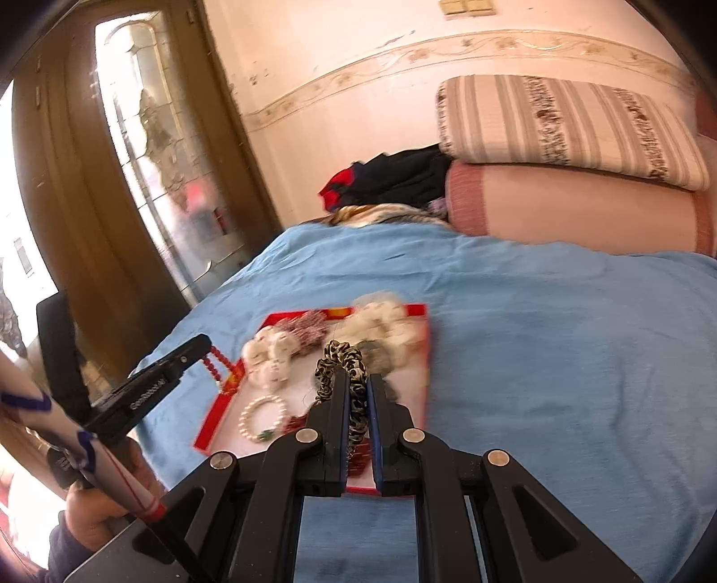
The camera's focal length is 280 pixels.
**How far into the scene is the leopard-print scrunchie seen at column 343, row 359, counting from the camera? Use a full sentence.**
Along the camera's viewing axis, the leopard-print scrunchie seen at column 343, row 359 is 13.6 cm out.

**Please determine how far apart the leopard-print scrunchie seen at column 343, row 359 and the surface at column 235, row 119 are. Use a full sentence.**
The straight-line distance between the leopard-print scrunchie seen at column 343, row 359 and the surface at column 235, row 119 is 130.9 cm.

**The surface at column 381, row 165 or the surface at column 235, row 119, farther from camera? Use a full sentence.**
Of the surface at column 381, row 165 and the surface at column 235, row 119, the camera is farther from the surface at column 235, row 119.

